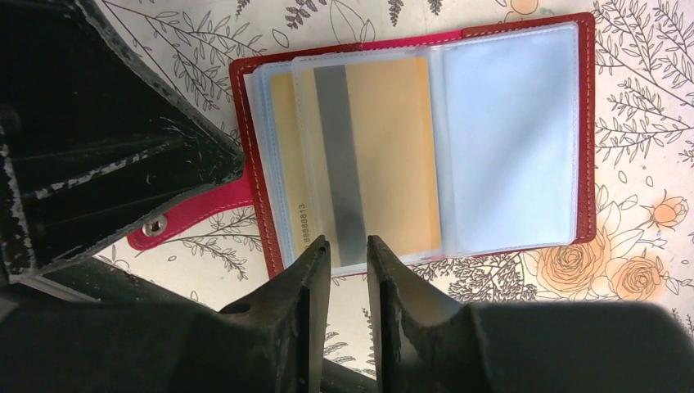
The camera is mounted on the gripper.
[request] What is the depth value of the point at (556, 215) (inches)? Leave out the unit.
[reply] 7
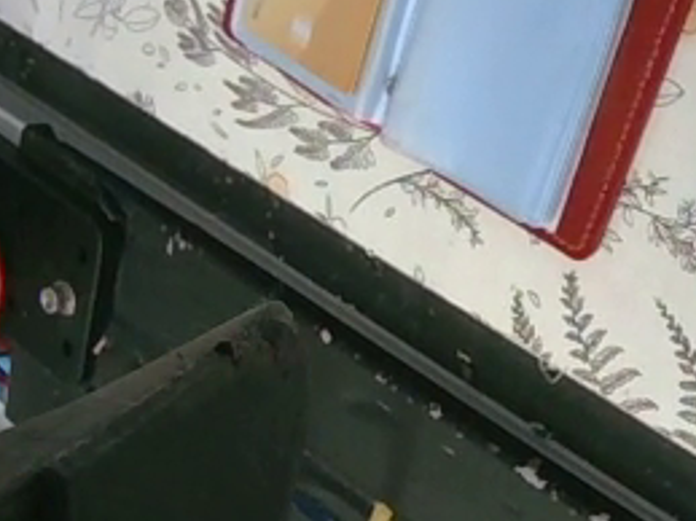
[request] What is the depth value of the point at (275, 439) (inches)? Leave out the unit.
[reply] 6
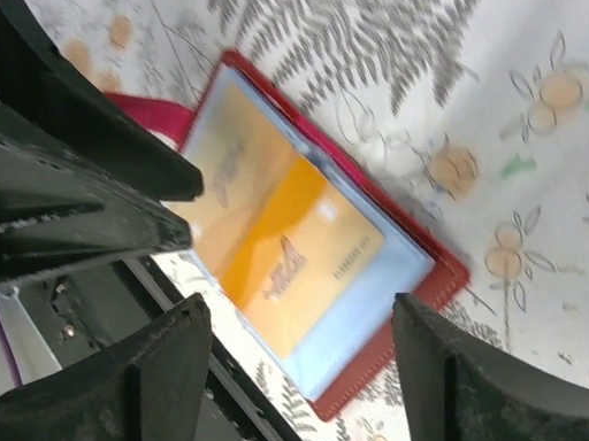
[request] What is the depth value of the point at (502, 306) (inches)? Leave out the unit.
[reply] 7
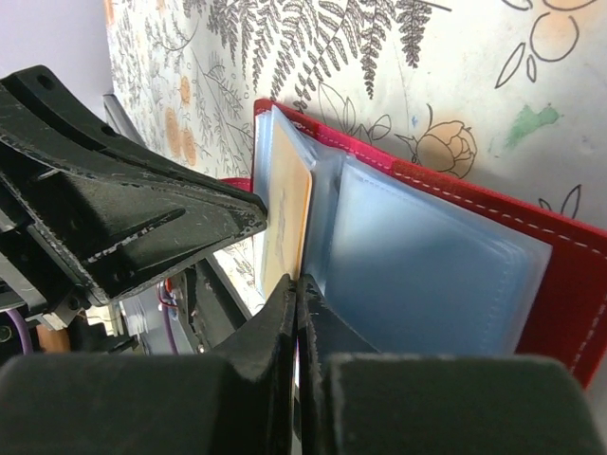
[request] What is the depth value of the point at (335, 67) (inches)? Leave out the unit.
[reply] 5
